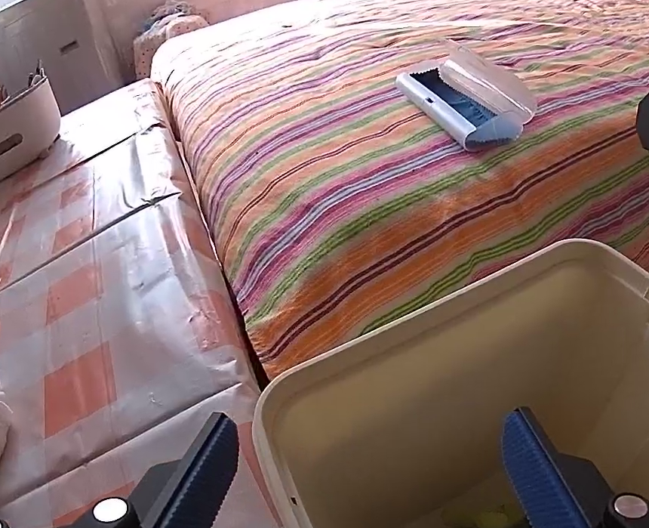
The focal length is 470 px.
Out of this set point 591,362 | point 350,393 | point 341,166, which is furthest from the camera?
point 341,166

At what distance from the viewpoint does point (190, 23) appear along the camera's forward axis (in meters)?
2.012

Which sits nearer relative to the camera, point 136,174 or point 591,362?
point 591,362

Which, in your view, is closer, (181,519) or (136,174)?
(181,519)

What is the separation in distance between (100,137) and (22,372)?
47.8 cm

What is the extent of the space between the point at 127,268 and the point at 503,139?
31.3 centimetres

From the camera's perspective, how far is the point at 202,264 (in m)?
0.324

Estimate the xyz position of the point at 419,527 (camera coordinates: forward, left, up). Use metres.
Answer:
(0.337, -0.076, -0.220)

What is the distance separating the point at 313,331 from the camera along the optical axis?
0.904ft

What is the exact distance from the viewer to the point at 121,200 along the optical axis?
43.5 cm

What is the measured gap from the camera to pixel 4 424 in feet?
0.748

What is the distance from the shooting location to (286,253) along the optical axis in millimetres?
316

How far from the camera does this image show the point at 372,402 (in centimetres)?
22.8

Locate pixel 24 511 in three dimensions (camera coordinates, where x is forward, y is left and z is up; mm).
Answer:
(186, 168, -128)

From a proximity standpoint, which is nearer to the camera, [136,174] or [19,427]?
[19,427]

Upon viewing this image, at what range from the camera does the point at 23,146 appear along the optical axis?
0.640 metres

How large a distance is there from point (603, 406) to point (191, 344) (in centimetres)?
26.3

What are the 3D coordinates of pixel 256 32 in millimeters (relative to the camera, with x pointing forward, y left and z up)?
(955, 162, 524)

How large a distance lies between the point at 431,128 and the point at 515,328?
8.14 inches

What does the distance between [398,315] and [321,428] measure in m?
0.092

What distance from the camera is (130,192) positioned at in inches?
17.40

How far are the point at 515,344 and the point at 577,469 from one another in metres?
0.175

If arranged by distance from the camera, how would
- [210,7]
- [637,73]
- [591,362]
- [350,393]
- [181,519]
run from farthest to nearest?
[210,7], [637,73], [591,362], [350,393], [181,519]
